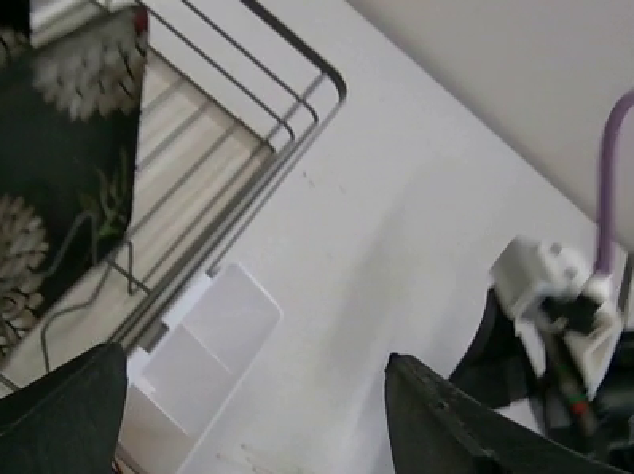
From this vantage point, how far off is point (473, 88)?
approx. 83.4 centimeters
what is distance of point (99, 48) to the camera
approx. 31.4 centimeters
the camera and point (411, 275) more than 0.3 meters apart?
yes
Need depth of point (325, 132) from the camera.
approx. 68.9 centimeters
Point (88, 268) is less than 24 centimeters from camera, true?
no
